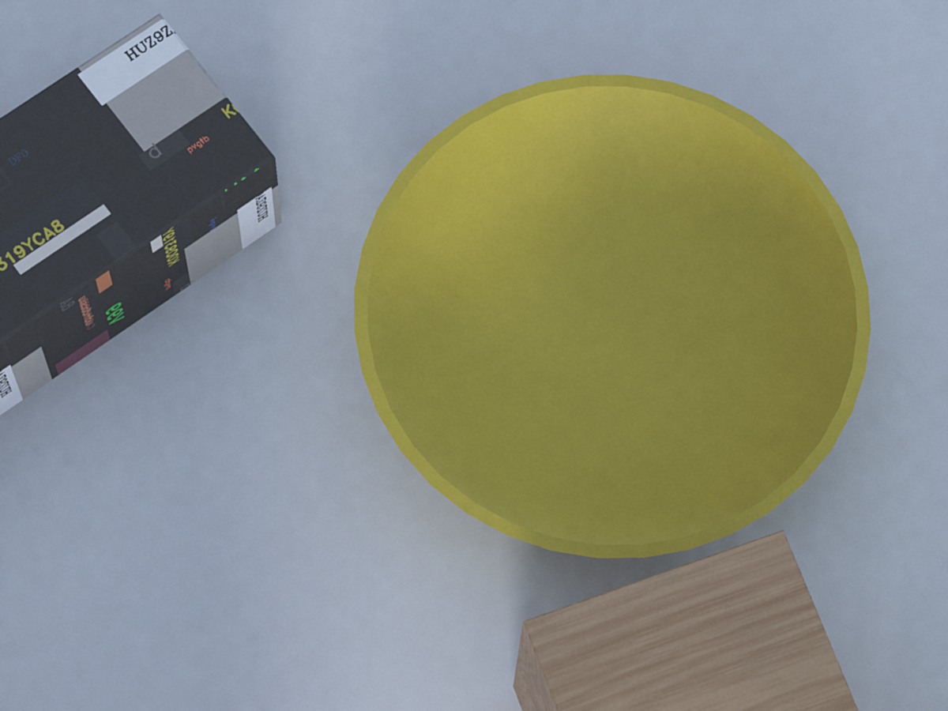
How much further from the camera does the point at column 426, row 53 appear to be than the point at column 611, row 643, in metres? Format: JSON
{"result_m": 0.106}
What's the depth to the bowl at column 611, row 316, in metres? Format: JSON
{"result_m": 0.677}
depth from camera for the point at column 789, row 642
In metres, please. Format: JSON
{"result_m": 0.598}
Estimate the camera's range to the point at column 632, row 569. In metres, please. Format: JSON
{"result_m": 0.661}
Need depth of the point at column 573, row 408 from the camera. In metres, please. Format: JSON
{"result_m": 0.670}
